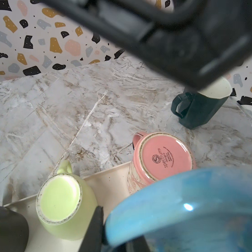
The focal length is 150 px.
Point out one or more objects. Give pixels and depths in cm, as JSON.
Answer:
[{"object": "dark green mug", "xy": [198, 110], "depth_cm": 33.8}]

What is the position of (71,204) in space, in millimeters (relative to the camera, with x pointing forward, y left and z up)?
(184, 69, -91)

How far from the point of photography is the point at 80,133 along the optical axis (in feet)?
1.216

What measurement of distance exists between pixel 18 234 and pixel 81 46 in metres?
0.554

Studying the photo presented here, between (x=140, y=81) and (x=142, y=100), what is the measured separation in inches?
3.47

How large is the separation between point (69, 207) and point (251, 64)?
21.56 inches

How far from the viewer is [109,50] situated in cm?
61.9

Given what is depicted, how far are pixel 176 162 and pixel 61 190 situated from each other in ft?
0.516

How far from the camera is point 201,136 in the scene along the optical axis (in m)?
0.392

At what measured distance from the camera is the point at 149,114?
424 millimetres

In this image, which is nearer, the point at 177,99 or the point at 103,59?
the point at 177,99

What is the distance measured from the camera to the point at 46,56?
534mm

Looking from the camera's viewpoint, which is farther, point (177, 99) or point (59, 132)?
point (59, 132)

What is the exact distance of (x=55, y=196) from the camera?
7.37 inches

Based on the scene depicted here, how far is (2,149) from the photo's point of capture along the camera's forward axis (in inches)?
12.96

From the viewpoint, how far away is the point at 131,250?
0.062 metres

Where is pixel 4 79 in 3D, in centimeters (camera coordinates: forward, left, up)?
(52.6, 44.9, 16.1)

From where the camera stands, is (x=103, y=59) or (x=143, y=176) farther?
(x=103, y=59)
